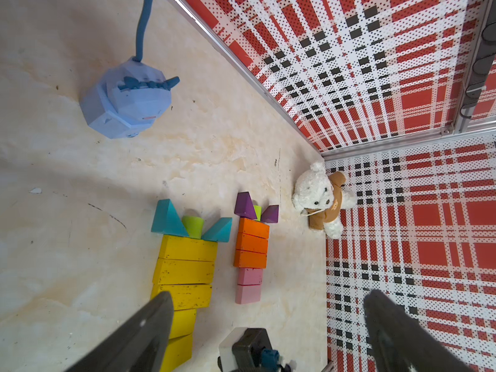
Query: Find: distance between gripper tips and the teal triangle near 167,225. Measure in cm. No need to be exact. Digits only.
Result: 22
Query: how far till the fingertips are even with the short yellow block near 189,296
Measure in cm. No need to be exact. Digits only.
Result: 14
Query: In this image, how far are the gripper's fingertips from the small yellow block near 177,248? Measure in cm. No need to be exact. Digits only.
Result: 24
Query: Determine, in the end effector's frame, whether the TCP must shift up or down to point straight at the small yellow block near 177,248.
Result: down
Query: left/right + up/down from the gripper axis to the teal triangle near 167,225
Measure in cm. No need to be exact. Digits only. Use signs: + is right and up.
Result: -13, -8
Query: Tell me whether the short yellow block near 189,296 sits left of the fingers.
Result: Yes.
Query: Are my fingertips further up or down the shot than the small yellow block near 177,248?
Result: Down.
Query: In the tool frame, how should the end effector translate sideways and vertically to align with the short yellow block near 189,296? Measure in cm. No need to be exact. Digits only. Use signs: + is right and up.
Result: -12, -19
